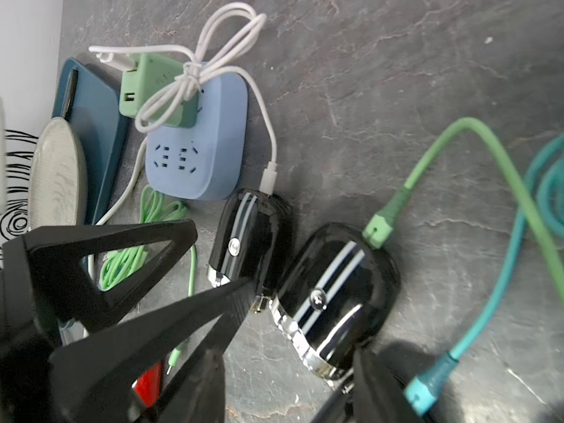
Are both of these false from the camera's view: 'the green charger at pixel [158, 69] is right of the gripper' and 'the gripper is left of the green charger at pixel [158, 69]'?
yes

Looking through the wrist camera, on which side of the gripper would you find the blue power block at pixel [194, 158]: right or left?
left

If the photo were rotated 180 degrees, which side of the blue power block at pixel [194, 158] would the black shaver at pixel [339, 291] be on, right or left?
left

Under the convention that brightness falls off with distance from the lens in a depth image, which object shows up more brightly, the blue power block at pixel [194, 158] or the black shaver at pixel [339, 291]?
the black shaver

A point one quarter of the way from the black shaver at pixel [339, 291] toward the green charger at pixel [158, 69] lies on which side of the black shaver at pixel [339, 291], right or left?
left

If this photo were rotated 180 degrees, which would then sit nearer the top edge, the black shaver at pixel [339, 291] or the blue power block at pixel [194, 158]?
the black shaver

